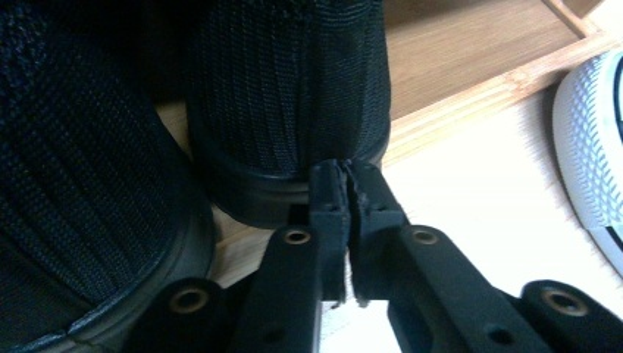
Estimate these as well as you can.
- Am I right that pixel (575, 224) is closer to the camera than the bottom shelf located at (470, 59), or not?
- yes
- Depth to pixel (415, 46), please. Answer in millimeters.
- It's about 207 mm away.
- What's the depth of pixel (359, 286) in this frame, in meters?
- It's about 0.084 m away.
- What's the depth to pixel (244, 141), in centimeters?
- 11.8 cm.
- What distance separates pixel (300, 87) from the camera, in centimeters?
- Looks like 10.7 cm.
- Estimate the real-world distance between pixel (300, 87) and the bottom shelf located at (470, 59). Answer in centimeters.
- About 15.8 cm, straight-line.
